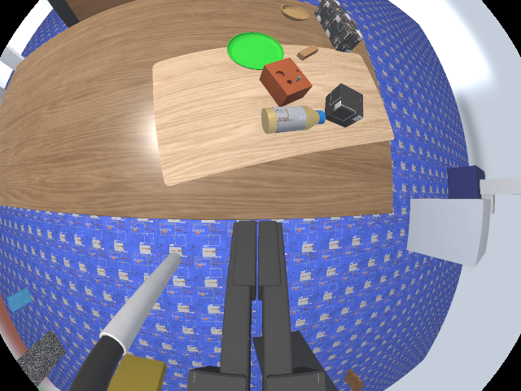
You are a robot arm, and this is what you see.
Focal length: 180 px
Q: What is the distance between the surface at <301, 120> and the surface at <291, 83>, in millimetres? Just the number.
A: 85
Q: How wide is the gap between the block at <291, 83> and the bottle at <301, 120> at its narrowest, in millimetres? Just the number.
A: 12
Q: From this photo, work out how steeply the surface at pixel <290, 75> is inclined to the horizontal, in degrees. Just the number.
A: 0
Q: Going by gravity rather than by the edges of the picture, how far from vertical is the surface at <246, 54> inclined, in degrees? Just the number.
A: 90
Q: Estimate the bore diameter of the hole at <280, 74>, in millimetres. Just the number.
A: 19
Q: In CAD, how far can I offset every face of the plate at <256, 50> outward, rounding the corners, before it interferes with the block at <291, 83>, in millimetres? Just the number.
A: 12
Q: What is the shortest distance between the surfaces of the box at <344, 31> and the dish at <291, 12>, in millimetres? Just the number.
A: 46
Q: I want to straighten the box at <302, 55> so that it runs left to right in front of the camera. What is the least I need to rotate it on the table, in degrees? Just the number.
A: 46
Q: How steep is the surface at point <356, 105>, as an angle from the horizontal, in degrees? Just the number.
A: 0
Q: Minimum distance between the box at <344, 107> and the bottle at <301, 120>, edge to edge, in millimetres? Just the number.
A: 23
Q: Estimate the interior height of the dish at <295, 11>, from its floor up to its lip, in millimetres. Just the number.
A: 15
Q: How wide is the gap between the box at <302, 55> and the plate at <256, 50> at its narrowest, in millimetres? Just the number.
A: 39
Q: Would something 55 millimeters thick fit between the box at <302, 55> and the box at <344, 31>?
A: yes
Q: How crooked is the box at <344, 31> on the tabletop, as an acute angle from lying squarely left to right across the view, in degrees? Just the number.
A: 79
